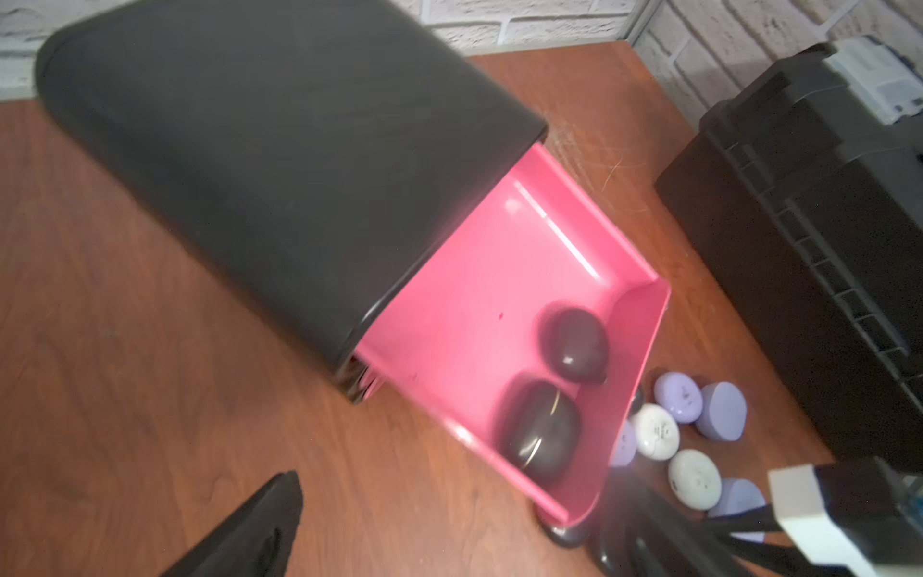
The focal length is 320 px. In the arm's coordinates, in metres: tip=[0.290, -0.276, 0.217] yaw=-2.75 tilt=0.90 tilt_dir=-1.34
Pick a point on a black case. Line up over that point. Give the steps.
Black case: pixel (305, 133)
Going straight down, the gripper lands at: (406, 457)
Offset right in the picture ≈ -0.070 m
Offset up in the picture ≈ 0.138 m
Picture right, in the arm's axes = (cos(yaw), sin(yaw)) = (cos(-2.75), sin(-2.75)) = (-0.924, -0.382)
Picture up, in the arm's axes = (-sin(yaw), cos(yaw)) = (0.382, -0.924)
Move = offset right * picture right + offset up * picture up = -0.070 * (-0.924, -0.382) + 0.138 * (0.382, -0.924) = (0.117, -0.101) m
Target = tip + move = (0.290, -0.276) + (0.117, -0.101) = (0.407, -0.377) m
Distance to move = sqrt(0.117^2 + (-0.101)^2) = 0.155 m
Already lined up (within 0.02 m)? 0.155 >= 0.02, so no
